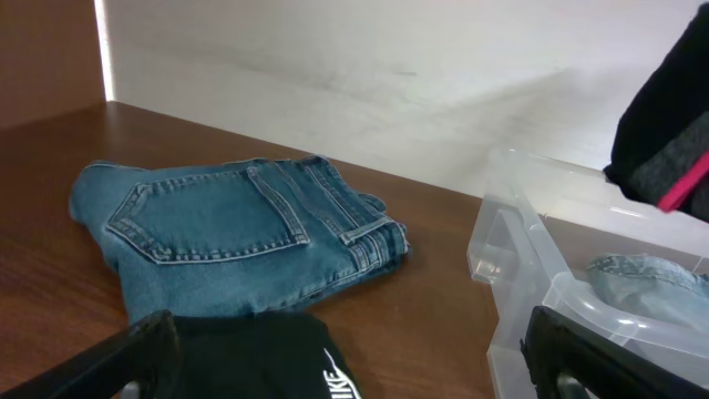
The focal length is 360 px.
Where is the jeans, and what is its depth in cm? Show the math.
Position in the image: (235, 238)
Edge pixels: (96, 242), (404, 235)
Apparent size = √((404 - 96)² + (242 - 235)²) = 308 px
True size ≈ 28.0 cm
Distance from the camera = focal length · true size / apparent size = 360 · 28.0 / 308 = 32.7 cm
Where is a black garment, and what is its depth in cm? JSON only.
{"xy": [264, 356], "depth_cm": 24.4}
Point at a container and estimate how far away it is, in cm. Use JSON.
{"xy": [557, 217], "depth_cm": 43.4}
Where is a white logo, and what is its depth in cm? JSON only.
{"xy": [338, 377], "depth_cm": 24.0}
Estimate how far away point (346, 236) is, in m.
0.354
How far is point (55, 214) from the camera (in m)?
0.378
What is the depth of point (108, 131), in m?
0.565
